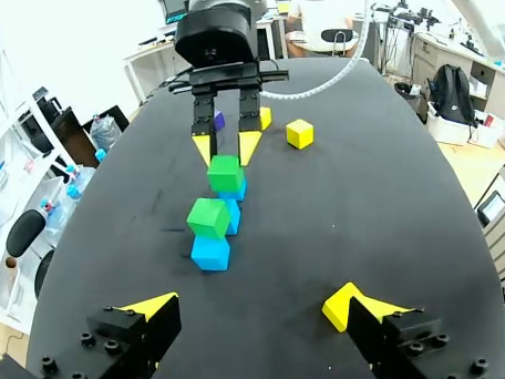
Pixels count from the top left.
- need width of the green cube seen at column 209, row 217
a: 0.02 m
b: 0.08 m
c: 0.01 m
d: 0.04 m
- d: 0.04 m
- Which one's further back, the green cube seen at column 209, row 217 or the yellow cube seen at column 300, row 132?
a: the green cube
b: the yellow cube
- b: the yellow cube
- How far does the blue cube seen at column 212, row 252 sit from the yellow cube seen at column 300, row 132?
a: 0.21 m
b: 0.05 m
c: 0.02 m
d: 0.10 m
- a: 0.21 m
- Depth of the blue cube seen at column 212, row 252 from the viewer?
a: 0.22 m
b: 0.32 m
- a: 0.22 m
